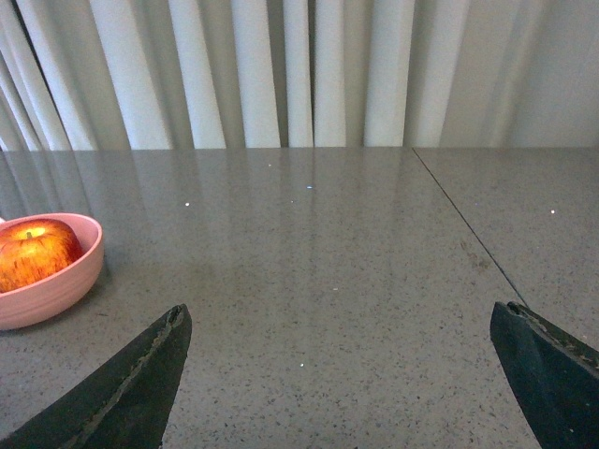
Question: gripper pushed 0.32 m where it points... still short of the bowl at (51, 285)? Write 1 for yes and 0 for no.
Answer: 0

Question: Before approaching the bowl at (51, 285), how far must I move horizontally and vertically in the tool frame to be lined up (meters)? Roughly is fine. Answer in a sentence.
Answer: It's 0.21 m to the left and 0.12 m down in the gripper's frame.

